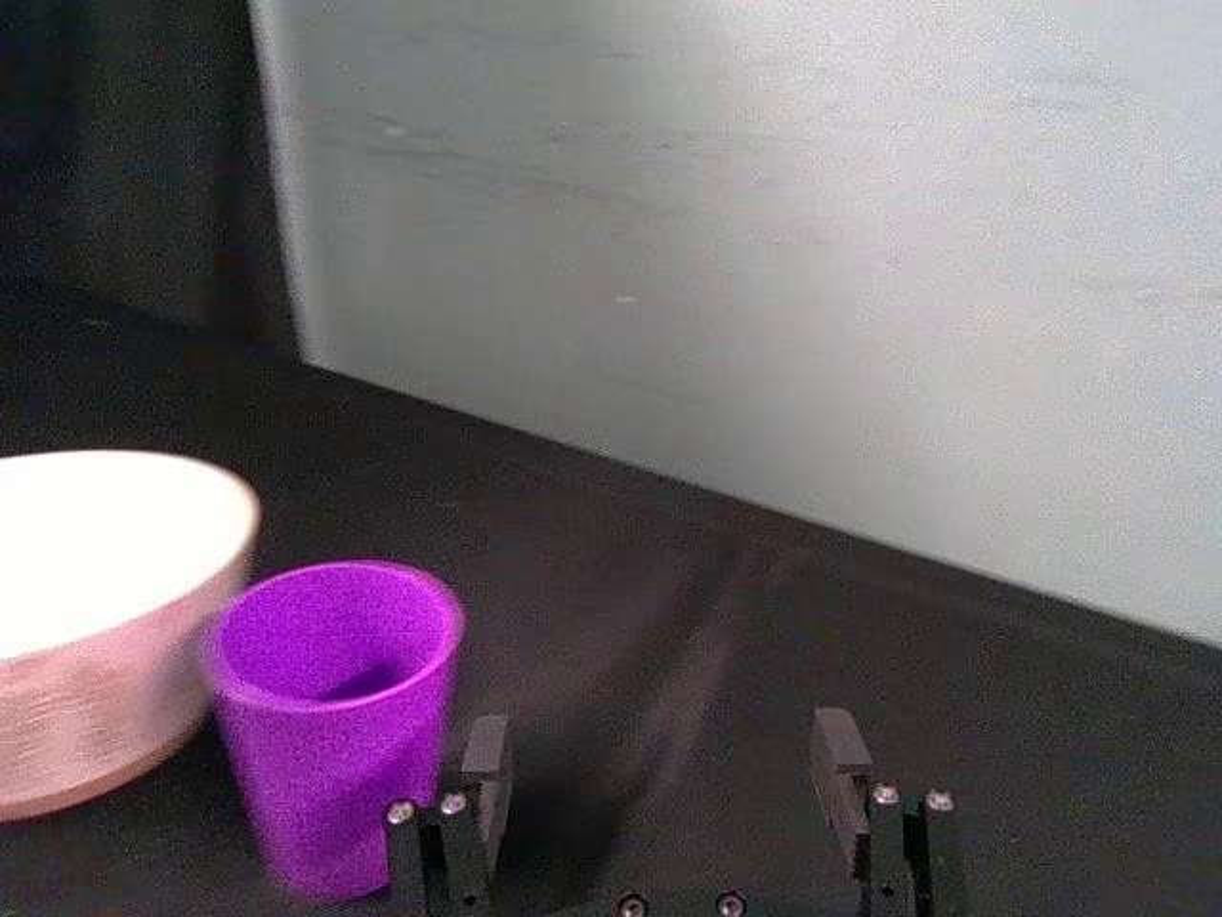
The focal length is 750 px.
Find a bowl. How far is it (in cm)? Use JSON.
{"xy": [125, 545], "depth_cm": 29.8}
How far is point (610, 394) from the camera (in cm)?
84.4
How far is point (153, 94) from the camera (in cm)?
84.1
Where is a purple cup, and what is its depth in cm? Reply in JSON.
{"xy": [329, 660], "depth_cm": 24.0}
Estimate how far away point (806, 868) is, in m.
0.249
